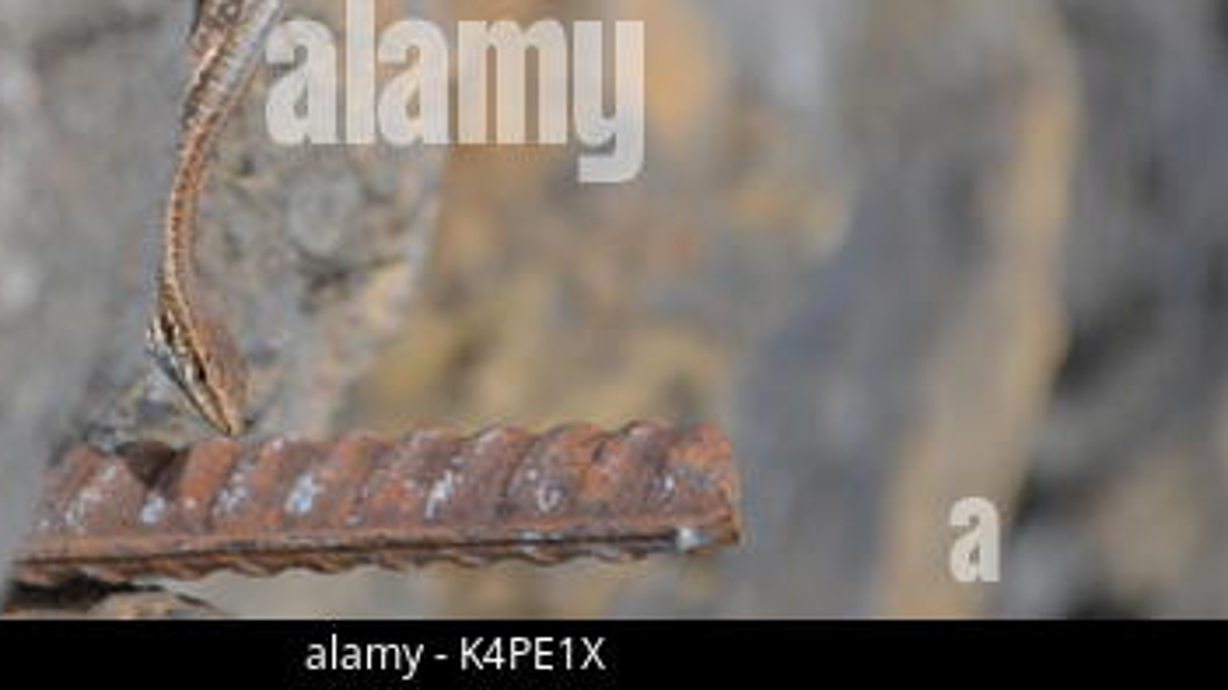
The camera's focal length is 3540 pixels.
Prompt: From this photo, how wide is the rusty rebar?
Response: About 1.8 cm.

Prompt: I want to know how far the rusty rebar is from the camera.
Response: About 49.7 cm.

Prompt: From where this photo was taken, how far away is the lizard @ [232, 68]?
Response: About 53.4 cm.

